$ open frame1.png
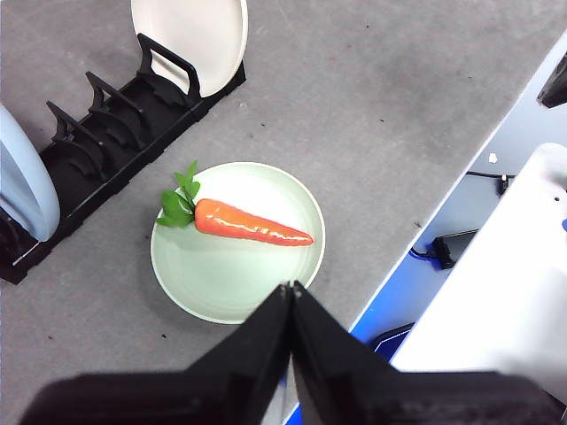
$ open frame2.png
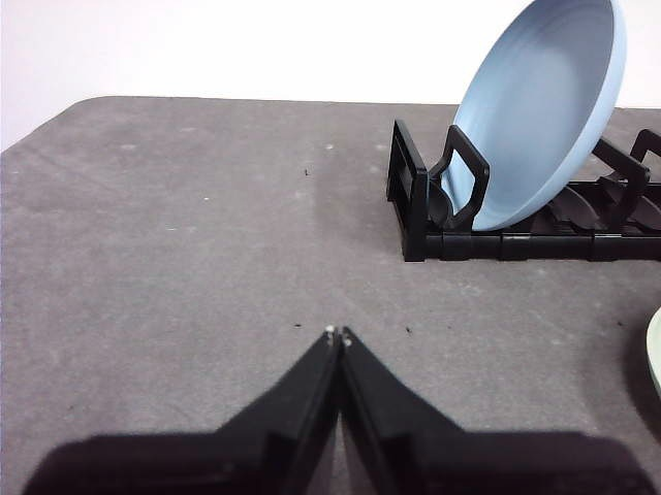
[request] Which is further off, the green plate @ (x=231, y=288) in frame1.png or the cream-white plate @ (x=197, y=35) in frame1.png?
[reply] Farther: the cream-white plate
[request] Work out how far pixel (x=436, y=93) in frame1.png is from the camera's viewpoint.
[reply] Roughly 23.0 inches.
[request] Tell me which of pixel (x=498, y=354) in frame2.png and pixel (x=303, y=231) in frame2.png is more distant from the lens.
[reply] Pixel (x=303, y=231) in frame2.png is deeper.
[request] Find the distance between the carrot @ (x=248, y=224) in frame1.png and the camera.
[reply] It's roughly 18.4 inches from the lens.
